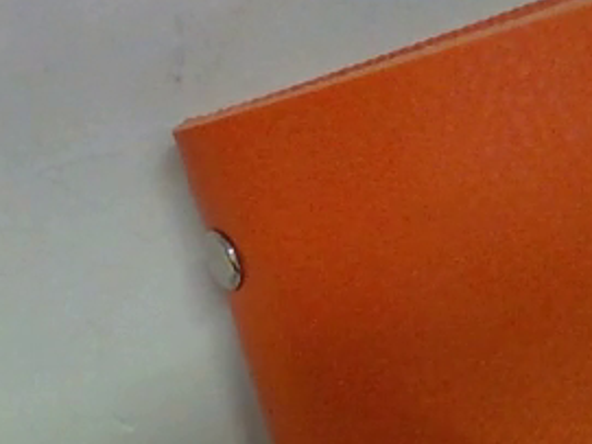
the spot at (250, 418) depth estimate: 0.098 meters.
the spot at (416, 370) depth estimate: 0.087 meters.
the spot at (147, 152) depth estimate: 0.092 meters.
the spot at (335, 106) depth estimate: 0.083 meters.
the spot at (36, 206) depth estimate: 0.089 meters.
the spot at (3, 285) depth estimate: 0.089 meters.
